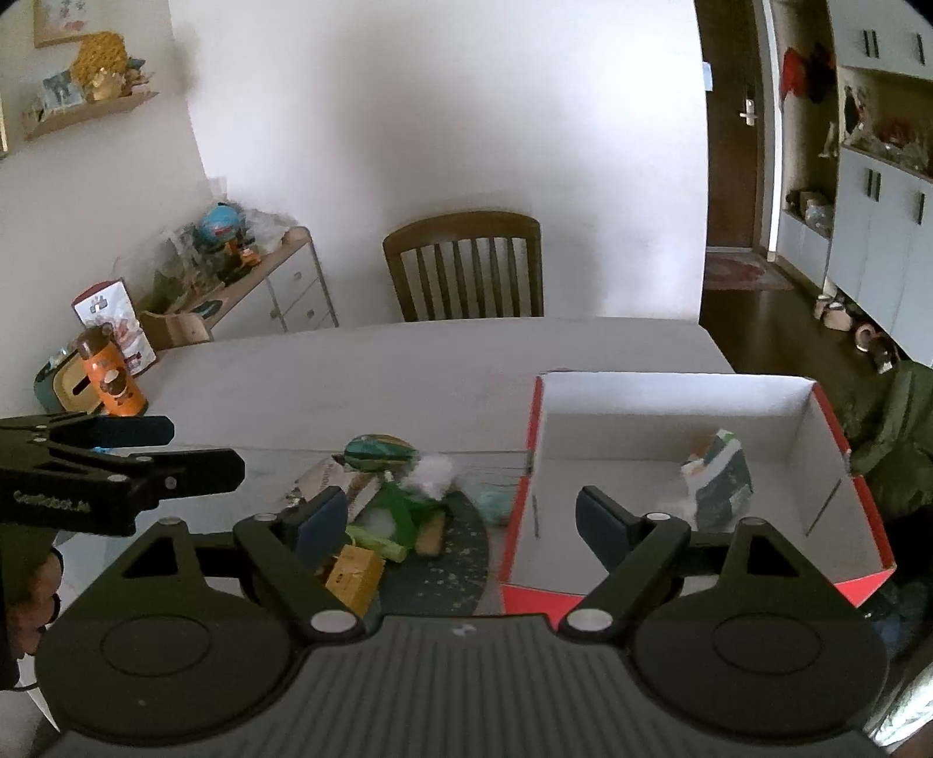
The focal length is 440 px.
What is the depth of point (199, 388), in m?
0.70
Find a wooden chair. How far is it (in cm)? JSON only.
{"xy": [466, 269], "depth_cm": 127.3}
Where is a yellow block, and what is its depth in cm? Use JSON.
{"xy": [353, 574], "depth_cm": 33.5}
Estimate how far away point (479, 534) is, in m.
0.39
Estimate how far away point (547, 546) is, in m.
0.36
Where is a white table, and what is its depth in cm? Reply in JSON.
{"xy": [407, 373], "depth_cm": 61.9}
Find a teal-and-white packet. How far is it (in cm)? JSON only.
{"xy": [720, 476], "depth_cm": 32.2}
